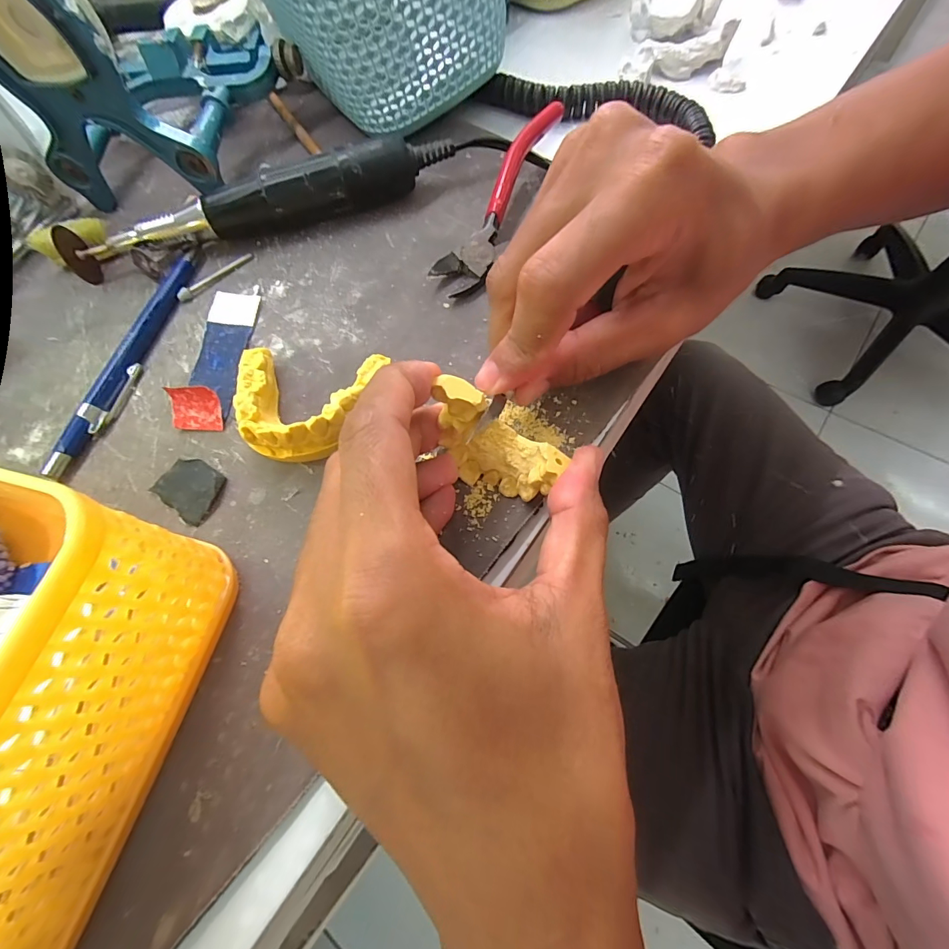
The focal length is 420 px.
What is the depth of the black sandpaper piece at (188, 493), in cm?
16.5
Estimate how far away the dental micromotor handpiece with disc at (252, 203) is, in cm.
21.2
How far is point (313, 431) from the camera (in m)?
0.15
